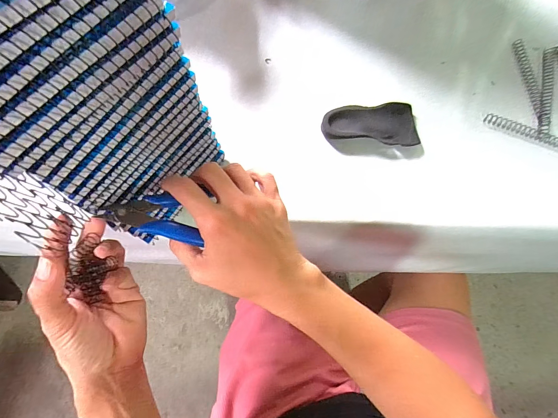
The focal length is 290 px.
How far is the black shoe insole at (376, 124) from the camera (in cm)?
35.2
